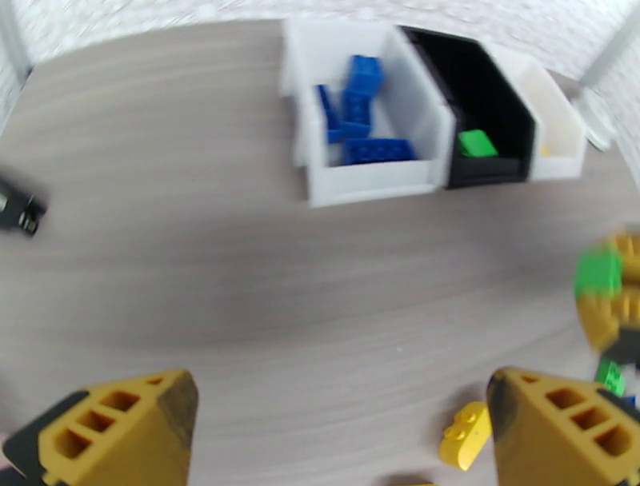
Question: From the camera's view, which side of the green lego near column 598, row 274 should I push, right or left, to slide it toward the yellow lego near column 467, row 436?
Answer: Right

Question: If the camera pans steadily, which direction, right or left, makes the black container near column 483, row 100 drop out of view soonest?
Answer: Left

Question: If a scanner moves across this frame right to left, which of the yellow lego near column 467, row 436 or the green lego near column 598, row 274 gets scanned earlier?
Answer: The green lego

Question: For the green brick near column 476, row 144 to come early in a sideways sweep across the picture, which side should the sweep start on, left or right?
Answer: Right

